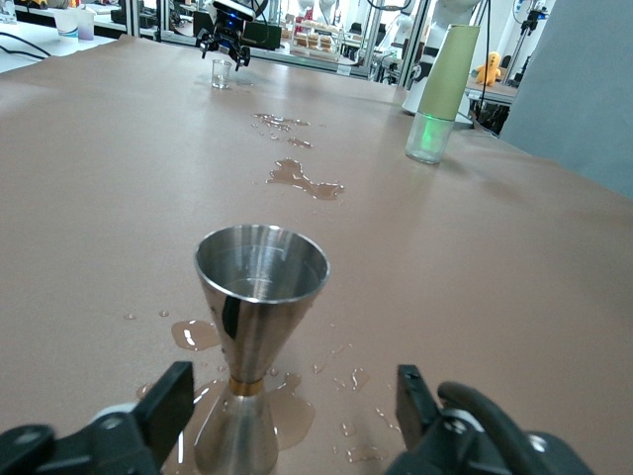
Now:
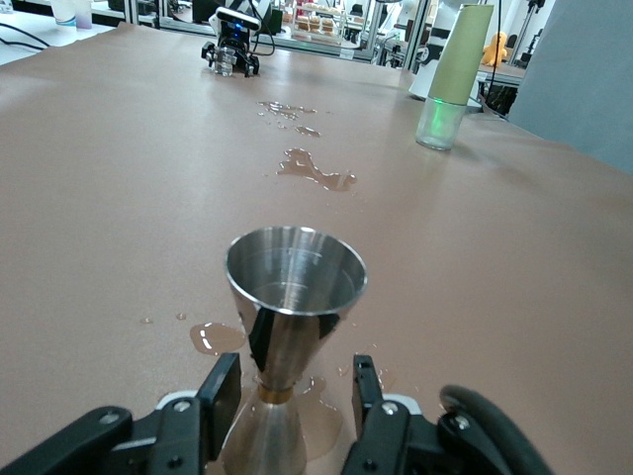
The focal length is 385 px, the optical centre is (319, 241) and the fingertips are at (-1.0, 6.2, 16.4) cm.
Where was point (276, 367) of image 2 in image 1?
[245, 358]
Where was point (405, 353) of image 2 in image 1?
[380, 353]
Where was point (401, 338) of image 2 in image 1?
[377, 340]
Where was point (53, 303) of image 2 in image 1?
[40, 298]
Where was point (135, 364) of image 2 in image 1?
[117, 357]
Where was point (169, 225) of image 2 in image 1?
[158, 227]
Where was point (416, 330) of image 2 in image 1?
[394, 332]
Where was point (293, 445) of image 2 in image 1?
[264, 436]
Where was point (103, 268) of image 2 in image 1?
[90, 267]
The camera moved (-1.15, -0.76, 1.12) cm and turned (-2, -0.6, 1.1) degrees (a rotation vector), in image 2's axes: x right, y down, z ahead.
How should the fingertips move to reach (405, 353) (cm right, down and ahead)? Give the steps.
In image 1: (380, 353)
Lens distortion: small
Corrected for the turn = (380, 353) rotated by (2, 0.6, -1.1) degrees = (386, 338)
Shift in x = 386 - 405 = -19 px
Pixels from centre = 386 - 319 = 67 px
Depth = (focal length · move right - pixels from centre · move ahead) / shift = (385 · (-1.15) - 67 · 1.12) / (-19) = (-442.75 - 75.04) / (-19) = -517.79 / (-19) = 27.3 cm
Right of the camera = (x - centre x) · depth / focal length = (405 - 319) · 27.3 / 385 = 6.1 cm
Down from the camera = (y - centre y) · depth / focal length = (353 - 241) · 27.3 / 385 = 7.9 cm
From the fingertips = (right, down, depth) - fingertips = (6.1, 7.9, 27.3) - (-1.0, 6.2, 16.4) = (7.1, 1.7, 10.9) cm
Between the fingers? no
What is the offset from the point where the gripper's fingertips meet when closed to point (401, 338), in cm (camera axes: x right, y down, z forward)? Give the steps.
In image 1: (377, 340)
Lens distortion: small
Corrected for the turn = (377, 340) rotated by (2, 0.6, -1.1) degrees = (382, 325)
Shift in x = 382 - 401 = -19 px
Pixels from centre = 382 - 319 = 63 px
Depth = (focal length · move right - pixels from centre · move ahead) / shift = (385 · (-1.15) - 63 · 1.12) / (-19) = (-442.75 - 70.56) / (-19) = -513.31 / (-19) = 27.0 cm
Right of the camera = (x - centre x) · depth / focal length = (401 - 319) · 27.0 / 385 = 5.8 cm
Down from the camera = (y - centre y) · depth / focal length = (338 - 241) · 27.0 / 385 = 6.8 cm
From the fingertips = (right, down, depth) - fingertips = (5.8, 6.8, 27.0) - (-1.0, 6.2, 16.4) = (6.8, 0.6, 10.6) cm
Between the fingers? no
